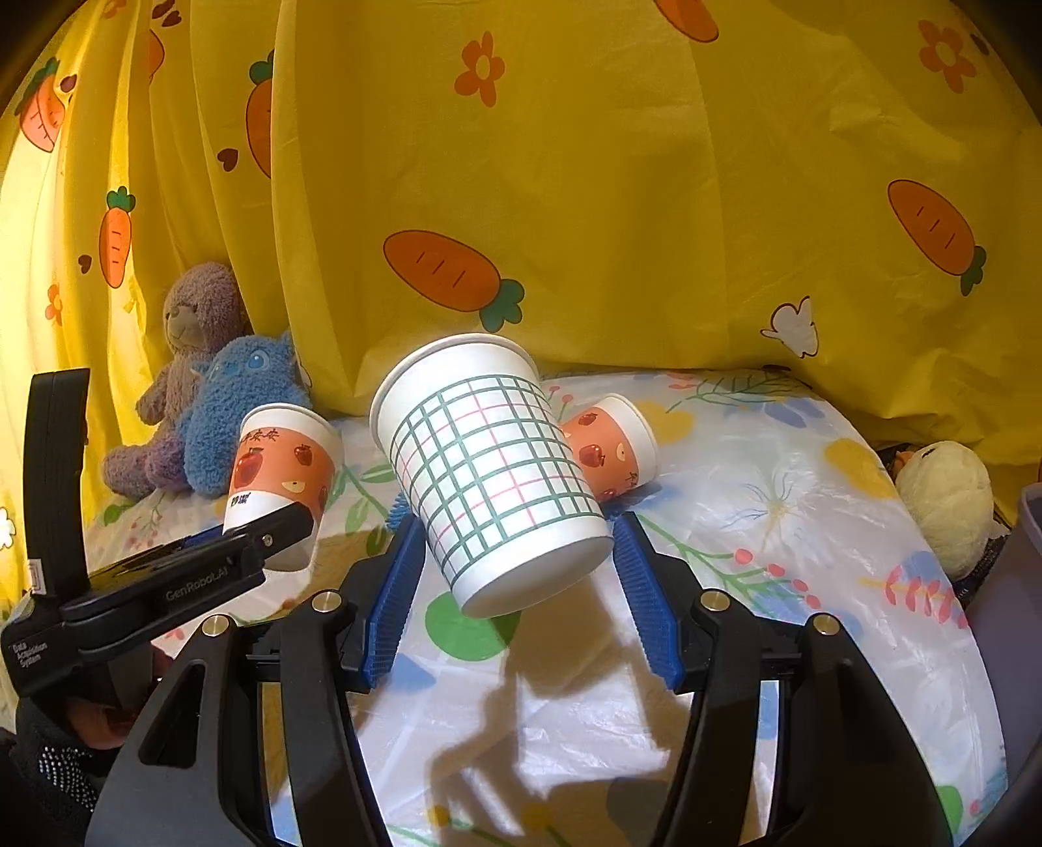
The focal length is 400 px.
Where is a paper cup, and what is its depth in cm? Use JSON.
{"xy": [472, 439], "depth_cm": 11.2}
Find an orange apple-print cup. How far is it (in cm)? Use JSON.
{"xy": [613, 445], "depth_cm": 24.9}
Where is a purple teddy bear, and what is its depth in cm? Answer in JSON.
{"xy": [204, 313], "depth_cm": 43.9}
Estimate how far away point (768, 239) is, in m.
0.239
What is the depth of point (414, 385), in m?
0.125
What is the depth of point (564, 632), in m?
0.200
